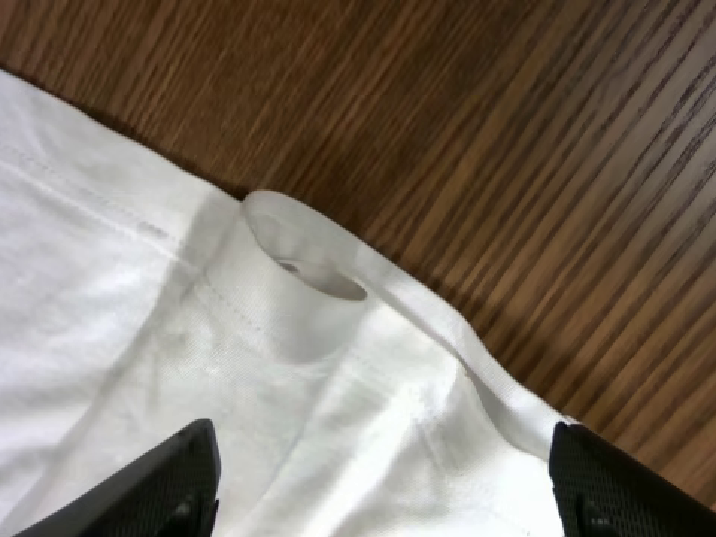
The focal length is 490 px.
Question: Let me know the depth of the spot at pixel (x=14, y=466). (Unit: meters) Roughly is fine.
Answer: Roughly 0.17 m

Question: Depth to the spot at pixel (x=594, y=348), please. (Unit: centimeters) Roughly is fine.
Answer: Roughly 14 cm

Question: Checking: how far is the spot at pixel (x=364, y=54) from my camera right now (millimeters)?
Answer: Roughly 123 mm

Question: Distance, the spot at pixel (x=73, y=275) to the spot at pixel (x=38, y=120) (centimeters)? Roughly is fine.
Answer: Roughly 4 cm

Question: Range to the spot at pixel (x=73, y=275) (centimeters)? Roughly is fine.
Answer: Roughly 15 cm

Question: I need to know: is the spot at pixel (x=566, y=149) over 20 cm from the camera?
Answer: Nope

